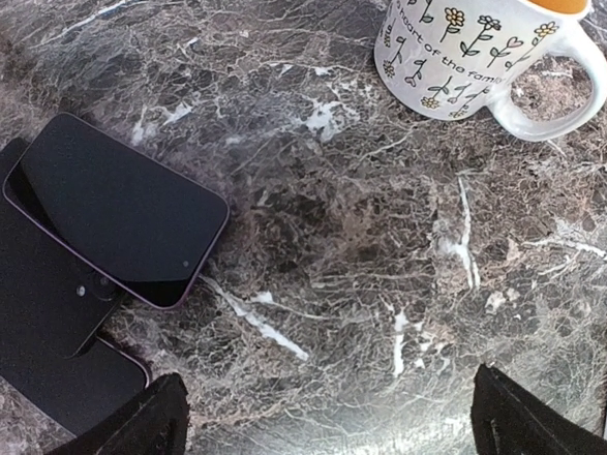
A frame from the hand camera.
The axial distance from the jaws to the black phone seen at (139, 221) is 4 in.
To aim the arm at the black phone seen at (139, 221), jog it 4 in to the left and 0 in up.
